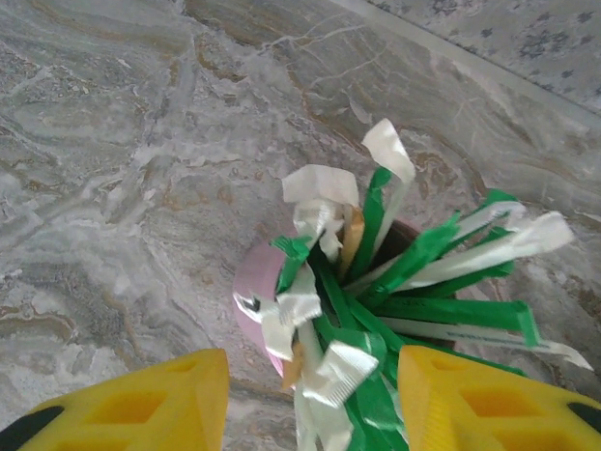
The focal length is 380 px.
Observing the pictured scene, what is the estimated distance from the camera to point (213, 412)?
8.1cm

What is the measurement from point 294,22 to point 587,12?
0.279 metres

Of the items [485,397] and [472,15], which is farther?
[472,15]

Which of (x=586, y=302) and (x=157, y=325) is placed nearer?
(x=157, y=325)

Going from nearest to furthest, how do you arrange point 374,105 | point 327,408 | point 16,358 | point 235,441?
1. point 327,408
2. point 16,358
3. point 235,441
4. point 374,105

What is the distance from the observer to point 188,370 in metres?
0.078

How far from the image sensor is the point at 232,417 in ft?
1.017

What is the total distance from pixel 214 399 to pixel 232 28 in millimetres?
347

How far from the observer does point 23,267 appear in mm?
283

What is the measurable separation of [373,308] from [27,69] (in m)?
0.319

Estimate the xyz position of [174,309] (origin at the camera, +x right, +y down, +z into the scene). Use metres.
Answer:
(-0.102, 0.068, 0.307)

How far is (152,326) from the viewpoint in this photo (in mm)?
302

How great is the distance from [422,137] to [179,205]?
0.249m

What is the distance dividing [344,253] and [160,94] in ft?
0.782

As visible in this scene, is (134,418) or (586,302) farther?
(586,302)

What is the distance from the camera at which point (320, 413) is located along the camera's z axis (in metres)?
0.128

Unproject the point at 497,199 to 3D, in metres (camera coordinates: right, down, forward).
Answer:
(0.082, -0.011, 0.155)

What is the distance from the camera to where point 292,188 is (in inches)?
5.67

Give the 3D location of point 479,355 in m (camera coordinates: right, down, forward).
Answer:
(0.182, 0.132, 0.379)

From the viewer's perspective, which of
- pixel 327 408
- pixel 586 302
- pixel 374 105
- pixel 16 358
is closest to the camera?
pixel 327 408

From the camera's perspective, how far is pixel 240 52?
34.6 cm

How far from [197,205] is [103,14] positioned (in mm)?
179

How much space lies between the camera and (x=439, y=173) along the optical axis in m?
0.389
